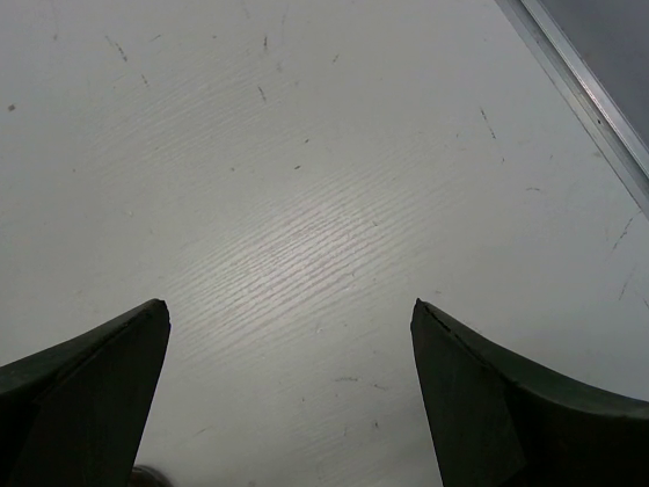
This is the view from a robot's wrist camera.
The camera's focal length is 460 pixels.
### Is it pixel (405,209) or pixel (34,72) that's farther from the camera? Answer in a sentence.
Pixel (34,72) is the more distant one.

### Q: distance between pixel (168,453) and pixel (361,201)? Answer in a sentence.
The distance is about 23.6 cm.

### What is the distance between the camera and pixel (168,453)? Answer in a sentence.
The camera is 32.7 cm from pixel (168,453).

